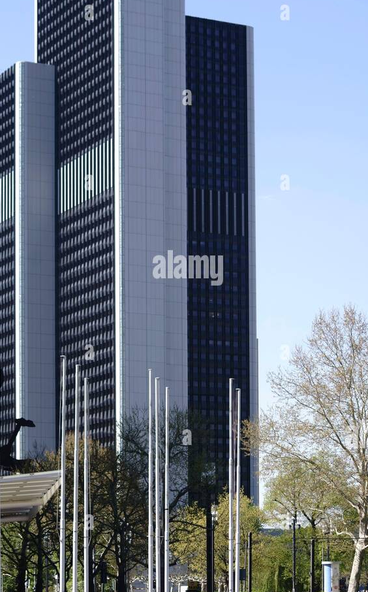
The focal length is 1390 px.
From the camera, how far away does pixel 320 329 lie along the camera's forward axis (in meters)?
78.5

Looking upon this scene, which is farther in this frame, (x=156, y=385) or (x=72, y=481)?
(x=72, y=481)

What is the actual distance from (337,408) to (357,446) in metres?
2.41

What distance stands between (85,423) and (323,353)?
2927cm

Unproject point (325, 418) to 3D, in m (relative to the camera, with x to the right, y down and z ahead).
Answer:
(8.00, 6.90, 78.09)

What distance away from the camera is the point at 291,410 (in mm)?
79596

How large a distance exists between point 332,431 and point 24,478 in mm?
26194

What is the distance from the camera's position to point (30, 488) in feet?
202

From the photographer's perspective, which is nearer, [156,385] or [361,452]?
[156,385]

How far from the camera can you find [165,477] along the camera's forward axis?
60488 millimetres

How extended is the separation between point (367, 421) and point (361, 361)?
336 cm

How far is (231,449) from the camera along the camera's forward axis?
52922mm

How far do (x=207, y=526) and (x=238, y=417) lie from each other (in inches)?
661

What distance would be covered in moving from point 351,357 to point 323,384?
85.8 inches

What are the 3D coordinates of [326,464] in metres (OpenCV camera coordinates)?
(7.98, 9.44, 77.52)

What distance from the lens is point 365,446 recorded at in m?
76.5

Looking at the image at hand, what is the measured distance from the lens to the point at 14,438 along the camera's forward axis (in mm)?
74262

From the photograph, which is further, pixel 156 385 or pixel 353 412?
pixel 353 412

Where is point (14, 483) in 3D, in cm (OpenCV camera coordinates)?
(-724, 796, 5904)

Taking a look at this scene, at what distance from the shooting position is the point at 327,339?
257 feet

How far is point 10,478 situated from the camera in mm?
57100
